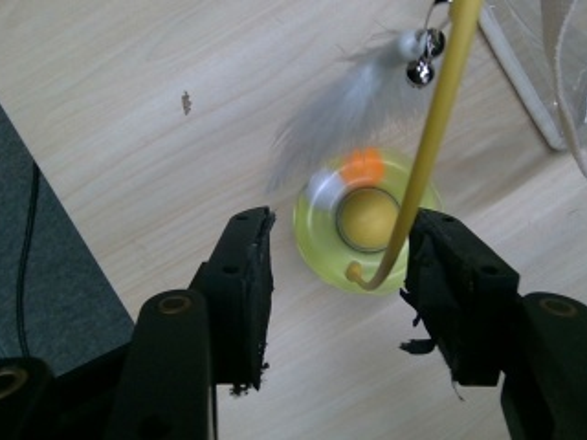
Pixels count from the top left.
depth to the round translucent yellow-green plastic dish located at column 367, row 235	9 inches
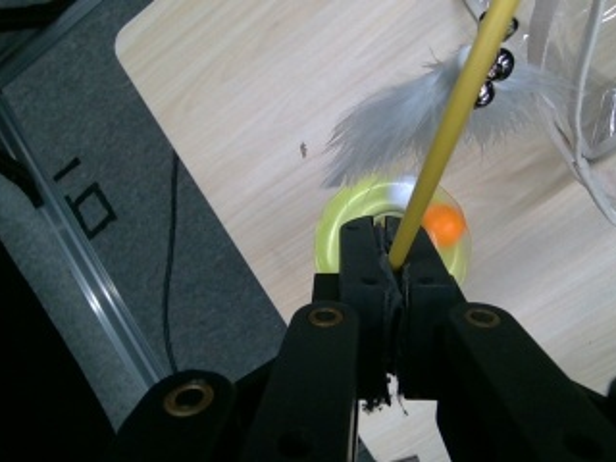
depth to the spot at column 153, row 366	48 inches
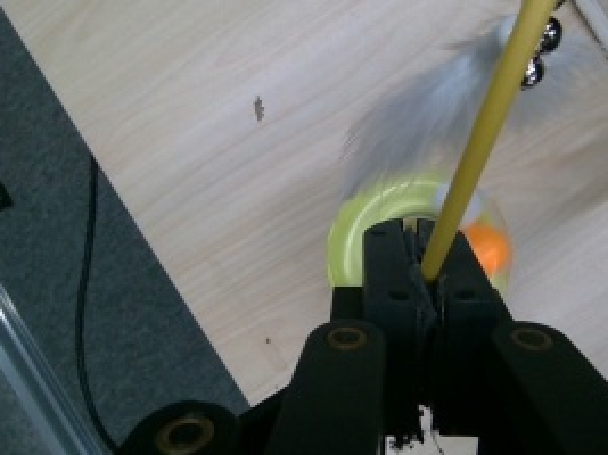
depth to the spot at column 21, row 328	44 inches
